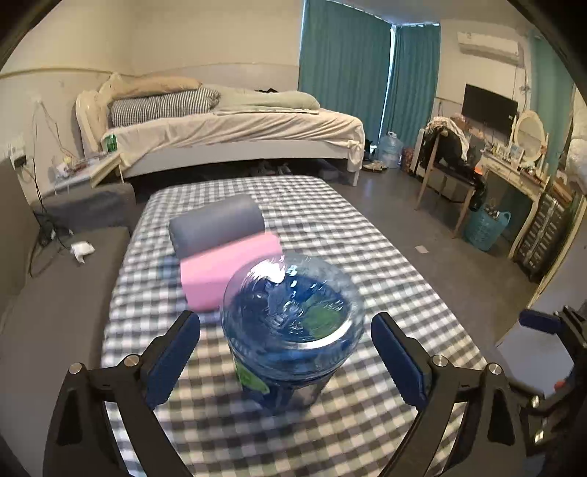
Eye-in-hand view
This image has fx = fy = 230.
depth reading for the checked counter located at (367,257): 0.30 m
